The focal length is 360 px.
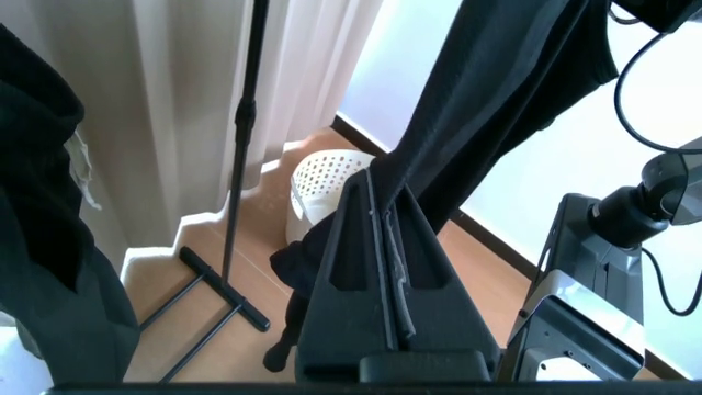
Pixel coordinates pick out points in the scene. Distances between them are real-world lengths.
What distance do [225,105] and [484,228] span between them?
1.261 metres

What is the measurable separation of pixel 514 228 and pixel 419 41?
2.994 feet

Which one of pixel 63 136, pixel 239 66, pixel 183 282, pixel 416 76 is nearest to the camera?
pixel 63 136

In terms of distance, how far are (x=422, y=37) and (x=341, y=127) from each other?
595 mm

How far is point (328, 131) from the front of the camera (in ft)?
6.048

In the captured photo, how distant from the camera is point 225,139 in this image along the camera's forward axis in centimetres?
104.5

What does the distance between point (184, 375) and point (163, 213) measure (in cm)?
48.0

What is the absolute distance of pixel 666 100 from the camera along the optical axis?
1.089m

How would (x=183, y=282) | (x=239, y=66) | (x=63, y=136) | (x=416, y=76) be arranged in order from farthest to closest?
(x=416, y=76), (x=183, y=282), (x=239, y=66), (x=63, y=136)

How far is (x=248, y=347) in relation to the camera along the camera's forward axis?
3.724 ft

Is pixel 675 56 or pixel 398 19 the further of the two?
pixel 398 19

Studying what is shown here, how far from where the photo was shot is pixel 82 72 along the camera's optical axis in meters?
0.581

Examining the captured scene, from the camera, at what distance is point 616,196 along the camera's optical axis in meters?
0.568

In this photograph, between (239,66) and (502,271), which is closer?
(239,66)

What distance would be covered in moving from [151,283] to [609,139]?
1.620m

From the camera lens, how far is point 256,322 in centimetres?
117.5

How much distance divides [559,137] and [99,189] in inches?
56.94

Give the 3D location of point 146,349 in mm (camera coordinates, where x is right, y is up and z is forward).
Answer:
(-596, -456, 1055)

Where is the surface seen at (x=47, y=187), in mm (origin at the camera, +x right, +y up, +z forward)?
(-237, 8, 281)

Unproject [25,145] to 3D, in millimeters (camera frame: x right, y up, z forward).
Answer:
(-205, 33, 227)

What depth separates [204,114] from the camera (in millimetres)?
896

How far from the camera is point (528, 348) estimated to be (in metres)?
0.466

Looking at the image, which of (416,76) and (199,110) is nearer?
(199,110)
